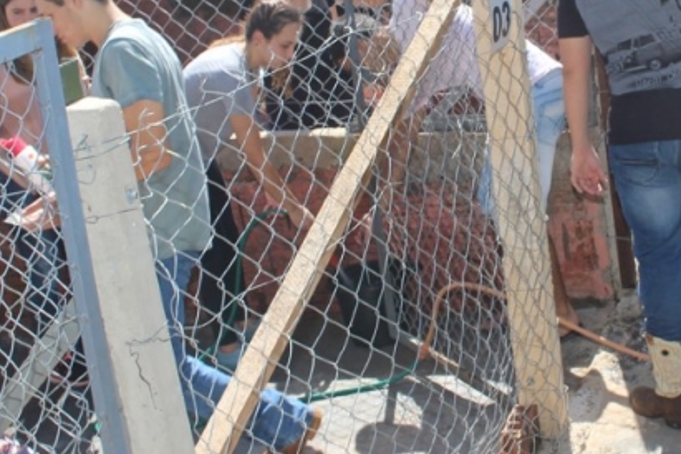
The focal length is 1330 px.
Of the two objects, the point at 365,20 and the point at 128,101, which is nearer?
the point at 128,101

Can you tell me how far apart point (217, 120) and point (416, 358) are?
3.91 ft

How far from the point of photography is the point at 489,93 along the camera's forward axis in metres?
4.06

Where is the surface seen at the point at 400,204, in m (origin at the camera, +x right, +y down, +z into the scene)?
(0.24, -0.09, 5.39)

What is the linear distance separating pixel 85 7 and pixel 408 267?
74.1 inches

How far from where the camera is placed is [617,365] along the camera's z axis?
4.93 m

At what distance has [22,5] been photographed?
184 inches

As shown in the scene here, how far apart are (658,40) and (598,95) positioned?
47.2 inches

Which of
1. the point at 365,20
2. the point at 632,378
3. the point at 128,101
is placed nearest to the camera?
the point at 128,101

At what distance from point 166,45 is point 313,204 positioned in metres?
1.39

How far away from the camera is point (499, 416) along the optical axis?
4.50m

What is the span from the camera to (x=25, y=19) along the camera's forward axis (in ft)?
15.4

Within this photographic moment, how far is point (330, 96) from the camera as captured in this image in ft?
18.8

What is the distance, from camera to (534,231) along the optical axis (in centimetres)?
418

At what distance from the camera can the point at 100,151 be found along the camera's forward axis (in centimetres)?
220

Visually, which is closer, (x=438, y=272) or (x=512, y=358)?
(x=512, y=358)

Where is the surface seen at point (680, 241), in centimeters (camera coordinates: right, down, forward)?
(110, 5, 425)

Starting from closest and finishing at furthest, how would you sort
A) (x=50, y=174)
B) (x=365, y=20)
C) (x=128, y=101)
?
(x=50, y=174), (x=128, y=101), (x=365, y=20)

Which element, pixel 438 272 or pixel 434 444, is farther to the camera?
pixel 438 272

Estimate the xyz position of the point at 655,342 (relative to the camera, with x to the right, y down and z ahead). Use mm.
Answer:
(1023, 378, 4276)

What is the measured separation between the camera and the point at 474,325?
5169 mm

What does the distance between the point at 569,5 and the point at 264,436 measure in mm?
1685

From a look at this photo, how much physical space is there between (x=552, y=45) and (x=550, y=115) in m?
1.88
